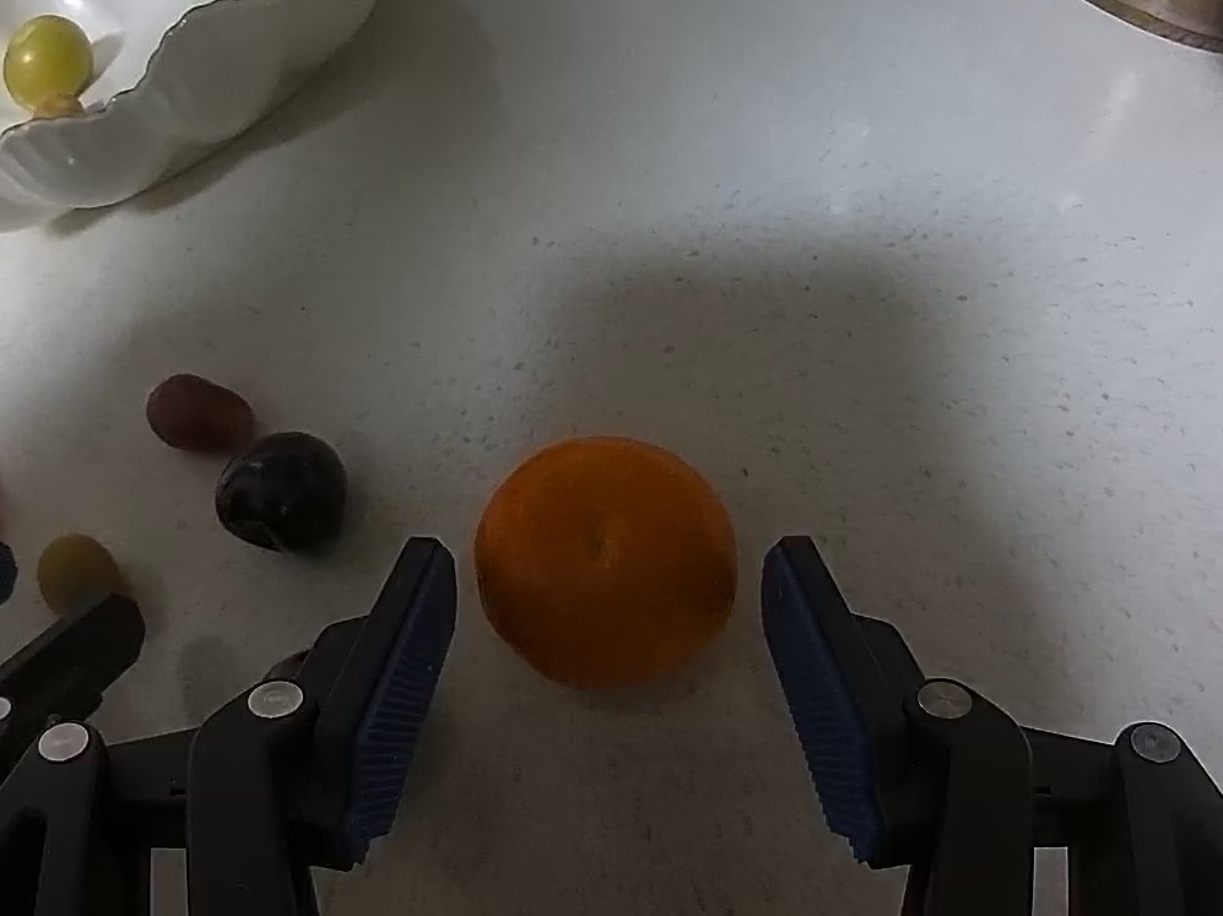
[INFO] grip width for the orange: 4.3cm
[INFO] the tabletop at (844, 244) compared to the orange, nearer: The orange
